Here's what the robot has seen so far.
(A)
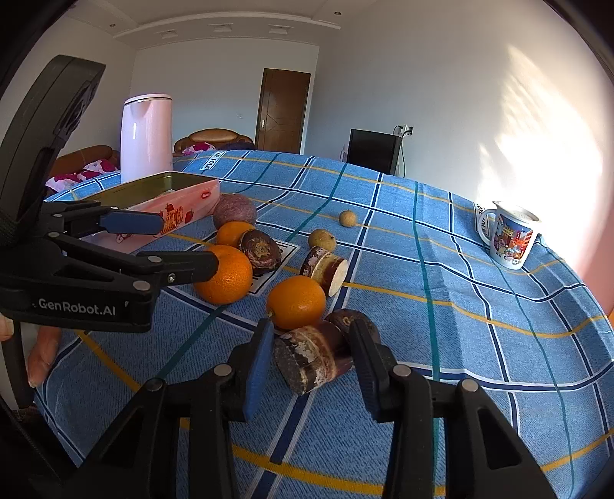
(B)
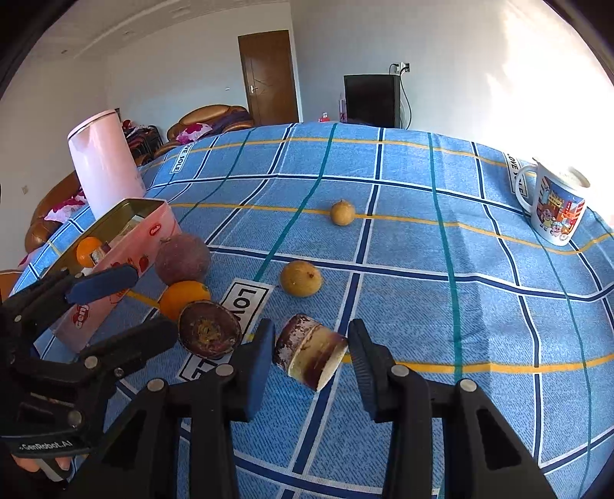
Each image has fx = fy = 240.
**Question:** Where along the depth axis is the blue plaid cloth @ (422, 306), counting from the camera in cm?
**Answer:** 15.1 centimeters

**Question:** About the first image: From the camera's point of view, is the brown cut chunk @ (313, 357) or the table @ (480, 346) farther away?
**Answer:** the table

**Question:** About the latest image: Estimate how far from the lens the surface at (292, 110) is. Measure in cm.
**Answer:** 364.4 centimeters

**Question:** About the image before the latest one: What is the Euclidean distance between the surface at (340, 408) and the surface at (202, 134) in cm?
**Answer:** 414.3 centimeters

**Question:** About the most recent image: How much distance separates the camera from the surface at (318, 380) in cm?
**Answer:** 9.9 centimeters

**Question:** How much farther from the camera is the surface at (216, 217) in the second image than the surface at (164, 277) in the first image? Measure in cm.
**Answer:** 17.5 centimeters

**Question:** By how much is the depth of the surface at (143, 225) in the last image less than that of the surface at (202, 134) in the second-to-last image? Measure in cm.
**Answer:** 294.4 centimeters

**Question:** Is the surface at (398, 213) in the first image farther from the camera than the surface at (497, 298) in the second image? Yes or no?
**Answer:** yes

